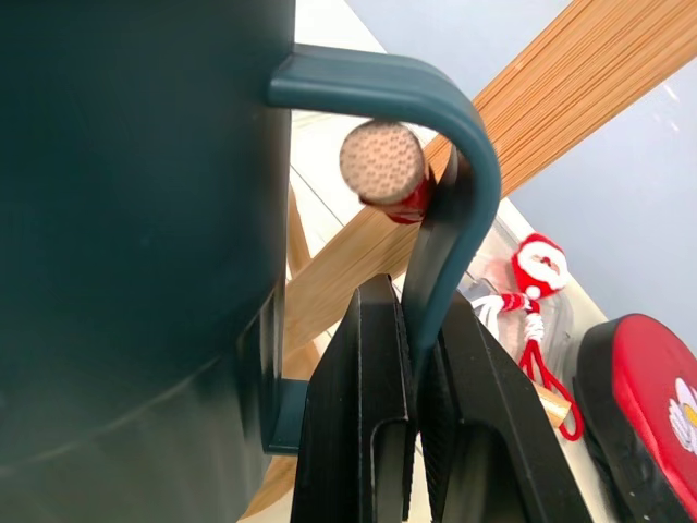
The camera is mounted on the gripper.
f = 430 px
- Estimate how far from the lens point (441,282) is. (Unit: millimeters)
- 64 mm.
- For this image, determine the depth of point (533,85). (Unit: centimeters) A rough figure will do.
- 10 cm.
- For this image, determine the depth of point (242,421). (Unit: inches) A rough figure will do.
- 3 in.
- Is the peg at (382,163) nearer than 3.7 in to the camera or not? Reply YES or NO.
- YES.
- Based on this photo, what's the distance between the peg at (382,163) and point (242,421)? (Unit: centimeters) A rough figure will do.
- 6 cm.
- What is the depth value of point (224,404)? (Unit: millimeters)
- 79 mm.
